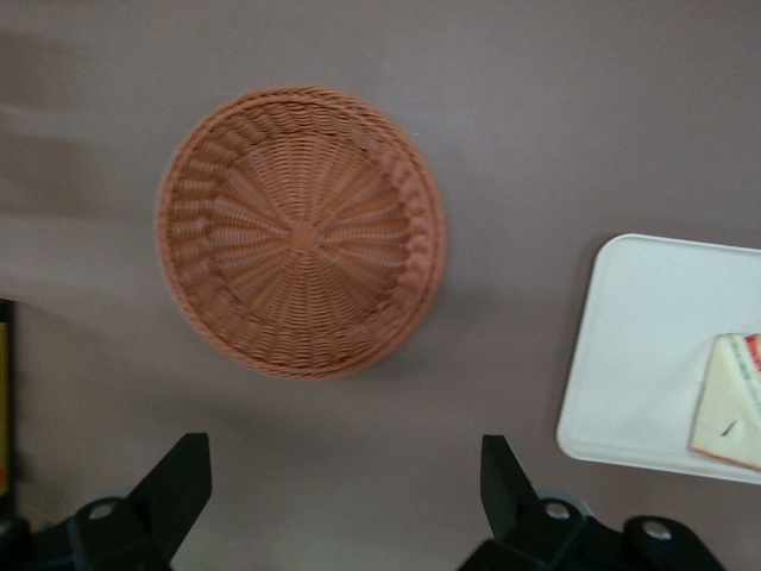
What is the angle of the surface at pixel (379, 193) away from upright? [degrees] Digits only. 89
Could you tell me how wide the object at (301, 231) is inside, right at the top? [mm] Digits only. 274
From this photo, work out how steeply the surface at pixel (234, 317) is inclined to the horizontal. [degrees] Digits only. 51
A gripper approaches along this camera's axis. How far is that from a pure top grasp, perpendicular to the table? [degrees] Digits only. 12
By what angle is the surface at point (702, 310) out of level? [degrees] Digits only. 0
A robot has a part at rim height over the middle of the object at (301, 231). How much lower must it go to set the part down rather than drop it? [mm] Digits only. 45
